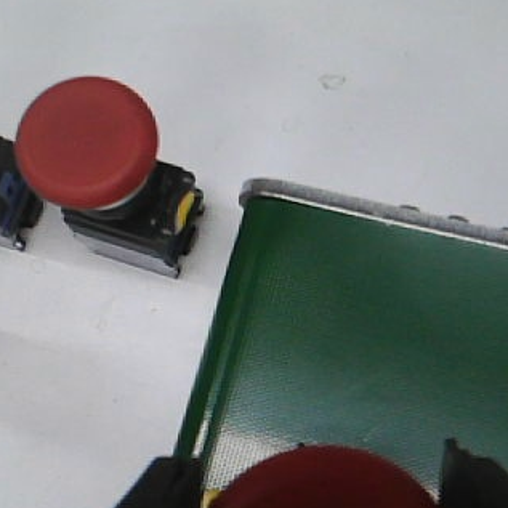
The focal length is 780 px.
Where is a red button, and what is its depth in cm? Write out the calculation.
Position in the image: (87, 133)
Opposite edges: (15, 143), (157, 143)
Apparent span = 157 - 15 = 142 px
Real span ≈ 3.8 cm
Distance from the camera = focal length * real span / apparent span = 780 * 3.8 / 142 = 20.9 cm
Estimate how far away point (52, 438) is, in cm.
26.7
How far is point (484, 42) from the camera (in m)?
0.297
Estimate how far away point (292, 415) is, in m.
0.198
